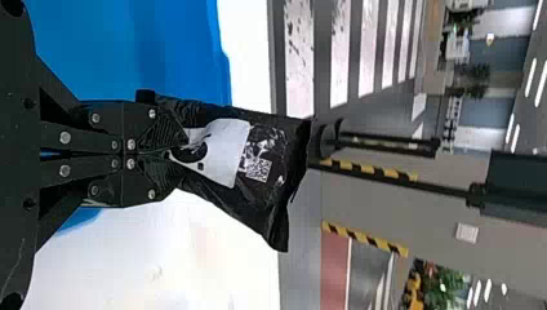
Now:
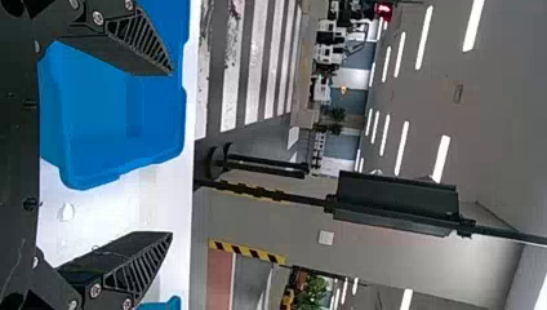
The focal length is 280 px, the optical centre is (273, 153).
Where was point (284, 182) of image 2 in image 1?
[409, 163]
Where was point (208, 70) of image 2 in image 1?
[312, 39]
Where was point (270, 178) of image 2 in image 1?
[390, 158]
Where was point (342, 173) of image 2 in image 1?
[494, 155]
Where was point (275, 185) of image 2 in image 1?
[397, 166]
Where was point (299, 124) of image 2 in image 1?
[427, 90]
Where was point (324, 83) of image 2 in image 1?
[461, 35]
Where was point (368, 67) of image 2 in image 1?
[530, 3]
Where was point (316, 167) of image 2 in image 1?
[449, 139]
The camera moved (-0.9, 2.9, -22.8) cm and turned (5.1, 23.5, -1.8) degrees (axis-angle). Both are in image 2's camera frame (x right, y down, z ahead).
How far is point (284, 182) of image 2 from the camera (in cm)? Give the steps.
Same point in image 1: (409, 163)
Lens distortion: small
Without the rotation = (409, 163) rotated by (-5.1, -23.5, 1.8) degrees = (284, 188)
Parallax in y = 188 - 182 = 6 px, too small to triangulate
Depth ~ 288.0 cm
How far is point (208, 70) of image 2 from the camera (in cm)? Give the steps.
Same point in image 1: (312, 39)
Lens distortion: small
Without the rotation = (312, 39) rotated by (-5.1, -23.5, 1.8) degrees = (199, 64)
Parallax in x = 199 - 208 = -9 px, too small to triangulate
Depth ~ 233.5 cm
